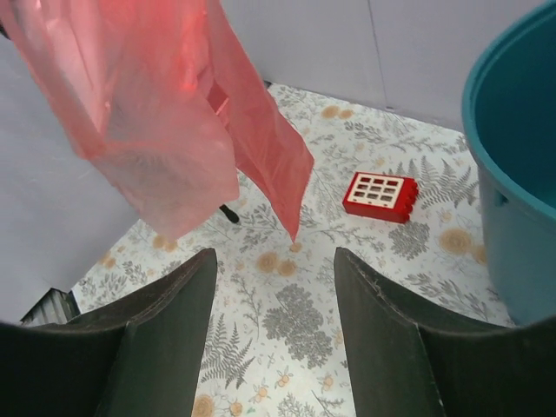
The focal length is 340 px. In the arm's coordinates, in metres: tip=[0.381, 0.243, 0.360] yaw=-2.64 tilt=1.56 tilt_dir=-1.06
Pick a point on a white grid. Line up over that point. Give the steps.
White grid: pixel (375, 190)
Spot straight below the gripper: (401, 399)
Gap right in the picture ≈ 0.027 m (measured in the arm's xy plane; from this camera angle, the point appears left of the landing spot)
Gap up in the picture ≈ 0.280 m
Picture right, in the arm's axes = (cos(yaw), sin(yaw)) = (cos(-2.64), sin(-2.64)) = (-0.877, -0.481)
Picture up, in the arm's axes = (-sin(yaw), cos(yaw)) = (0.481, -0.877)
Move = gap right · picture right + gap up · picture up = 0.027 · (-0.877, -0.481) + 0.280 · (0.481, -0.877) = (0.111, -0.259) m
New position = tip + move = (0.381, 0.243) + (0.111, -0.259) = (0.492, -0.016) m
Distance to move = √(0.111² + (-0.259)²) = 0.282 m
Lined up already (within 0.02 m)? 0.282 ≥ 0.02, so no
